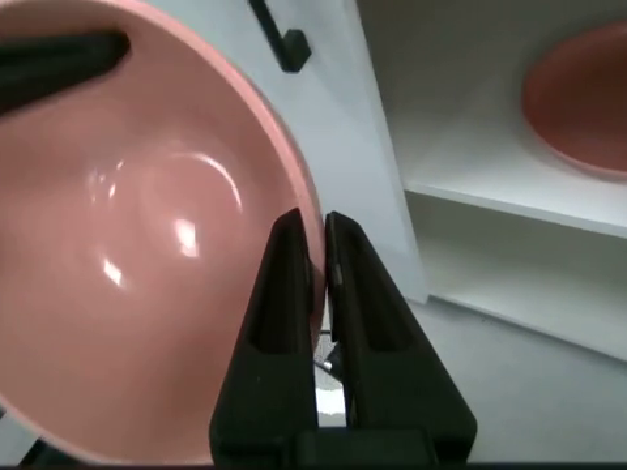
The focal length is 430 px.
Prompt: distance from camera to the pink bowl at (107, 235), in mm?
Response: 179 millimeters

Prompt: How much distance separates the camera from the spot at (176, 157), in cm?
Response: 17.1 centimeters

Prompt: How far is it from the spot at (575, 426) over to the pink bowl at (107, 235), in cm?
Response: 65.4 centimeters

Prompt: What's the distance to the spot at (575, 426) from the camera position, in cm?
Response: 58.8 centimeters

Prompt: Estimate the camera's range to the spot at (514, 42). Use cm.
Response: 41.2 centimeters

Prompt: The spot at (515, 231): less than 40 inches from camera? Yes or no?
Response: yes

